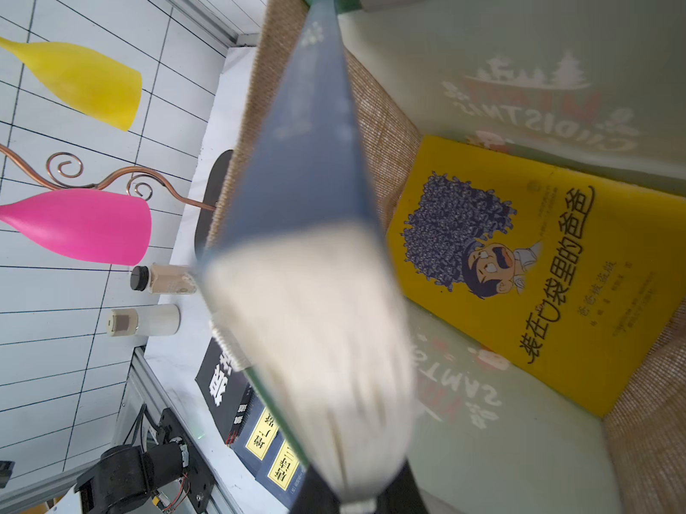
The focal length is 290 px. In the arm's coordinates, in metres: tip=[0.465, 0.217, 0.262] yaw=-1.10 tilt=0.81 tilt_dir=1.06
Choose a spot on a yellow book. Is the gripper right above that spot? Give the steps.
Yellow book: at (559, 275)
Going straight down, the gripper lands at: (453, 363)
Gap right in the image ≈ 0.073 m
Gap up in the image ≈ 0.060 m
Image right, in the arm's axes = (cos(yaw), sin(yaw)) = (cos(-1.10), sin(-1.10)) = (0.454, -0.891)
Image up, in the arm's axes = (-sin(yaw), cos(yaw)) = (0.891, 0.454)
Move = gap right × image right + gap up × image up = 0.073 × (0.454, -0.891) + 0.060 × (0.891, 0.454) = (0.087, -0.038) m
New position = tip + move = (0.465, 0.217) + (0.087, -0.038) = (0.552, 0.179) m
Length of the move = √(0.087² + (-0.038)²) = 0.095 m
Lined up (within 0.02 m)? 0.095 ≥ 0.02, so no
